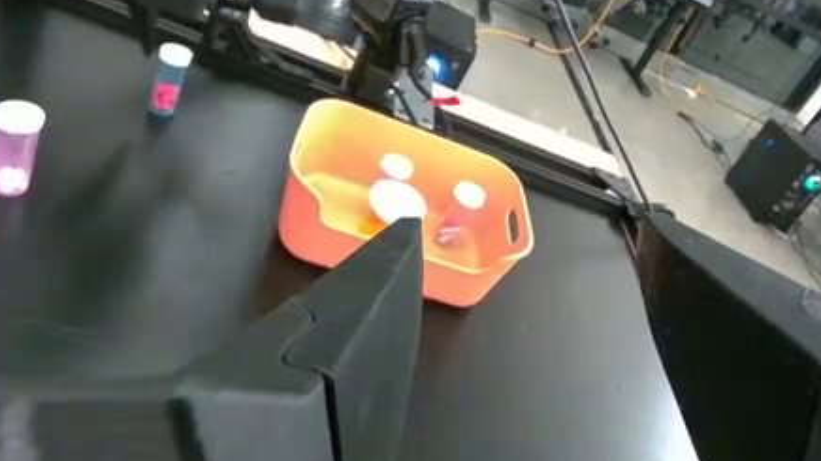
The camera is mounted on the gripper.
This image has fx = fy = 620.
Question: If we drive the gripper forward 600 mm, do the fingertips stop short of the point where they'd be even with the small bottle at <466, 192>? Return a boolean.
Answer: False

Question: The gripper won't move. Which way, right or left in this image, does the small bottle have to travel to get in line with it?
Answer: Right

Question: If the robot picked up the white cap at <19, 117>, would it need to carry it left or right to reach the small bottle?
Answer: Right

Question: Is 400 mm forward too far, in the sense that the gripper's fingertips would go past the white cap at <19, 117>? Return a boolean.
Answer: True

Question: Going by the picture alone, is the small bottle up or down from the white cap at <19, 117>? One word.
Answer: Down

